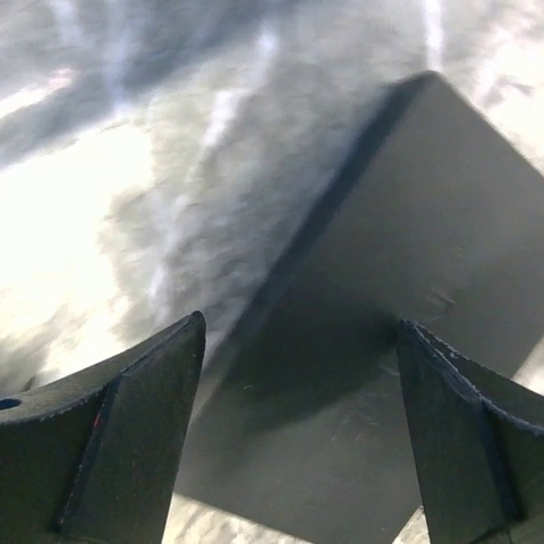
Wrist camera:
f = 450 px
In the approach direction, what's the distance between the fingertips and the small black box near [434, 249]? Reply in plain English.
Along the gripper's pointing direction, the small black box near [434, 249] lies ahead of the fingertips by 2.0cm.
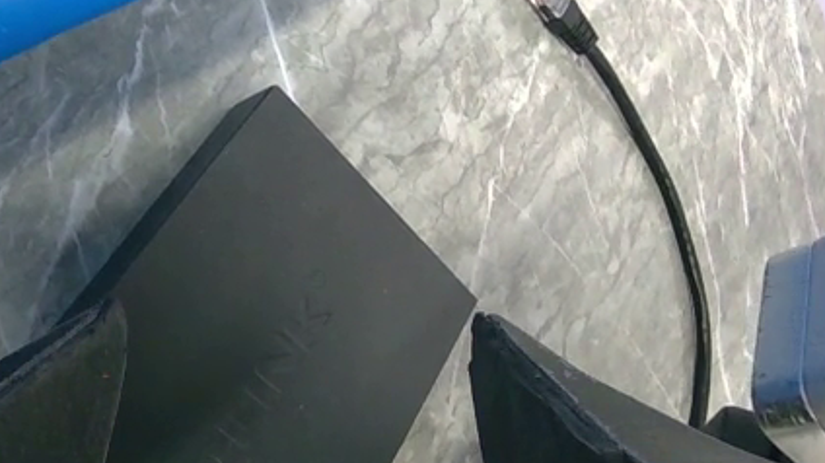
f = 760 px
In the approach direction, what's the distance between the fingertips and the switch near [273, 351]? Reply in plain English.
Along the gripper's pointing direction, the switch near [273, 351] lies ahead of the fingertips by 2.7cm.
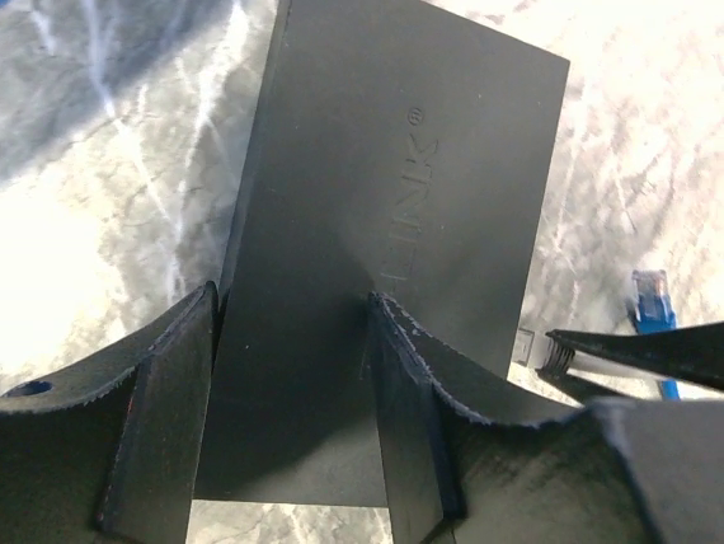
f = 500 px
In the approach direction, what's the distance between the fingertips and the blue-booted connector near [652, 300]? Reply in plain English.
Along the gripper's pointing direction, the blue-booted connector near [652, 300] lies ahead of the fingertips by 3.5cm.
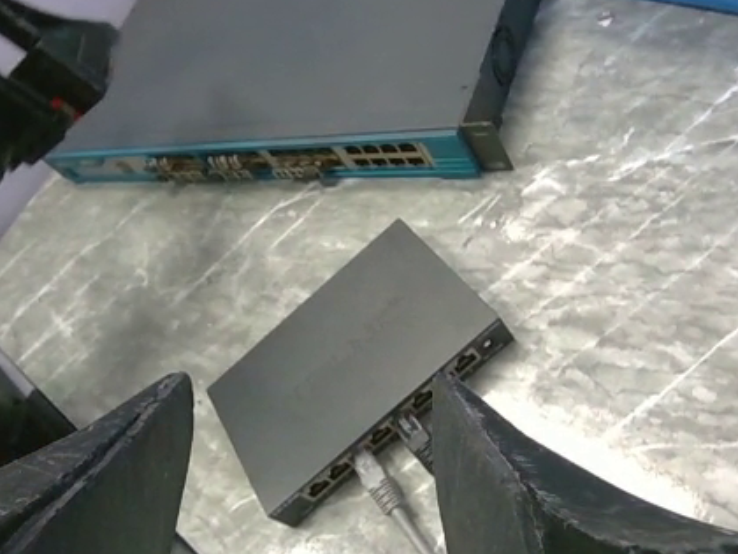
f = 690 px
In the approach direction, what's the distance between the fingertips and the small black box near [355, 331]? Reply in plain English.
Along the gripper's pointing direction, the small black box near [355, 331] lies ahead of the fingertips by 15.8cm.
